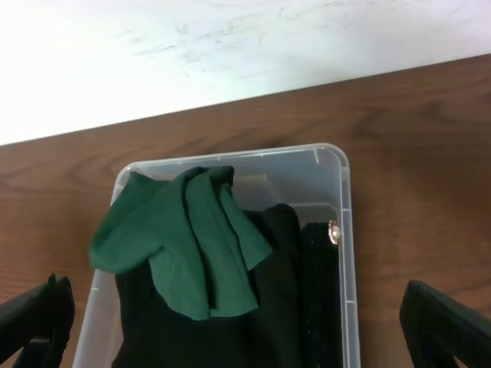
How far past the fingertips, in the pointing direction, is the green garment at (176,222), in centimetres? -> For the fingertips to be even with the green garment at (176,222), the arm must advance 20.6 centimetres.
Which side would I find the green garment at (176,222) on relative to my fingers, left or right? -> The green garment at (176,222) is positioned to the gripper's left.
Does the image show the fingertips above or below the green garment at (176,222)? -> The fingertips appear below the green garment at (176,222) in the image.
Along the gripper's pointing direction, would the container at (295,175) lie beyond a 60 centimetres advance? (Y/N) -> N
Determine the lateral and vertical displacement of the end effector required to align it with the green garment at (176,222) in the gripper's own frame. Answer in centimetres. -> In gripper coordinates, pointing the fingers straight at the green garment at (176,222) calls for a shift of 6.0 centimetres left and 9.7 centimetres down.
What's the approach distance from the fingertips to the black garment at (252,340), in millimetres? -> Only counting the approach direction, the black garment at (252,340) is forward of the fingertip plane by 140 millimetres.
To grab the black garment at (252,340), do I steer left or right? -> In this image, the black garment at (252,340) sits on the gripper's right.
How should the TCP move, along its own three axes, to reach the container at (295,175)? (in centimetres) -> Measured from the fingertips in the gripper's frame, the container at (295,175) lies 6.9 centimetres right, 8.8 centimetres down and 30.2 centimetres forward.
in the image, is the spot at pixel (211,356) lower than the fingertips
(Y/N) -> Y.
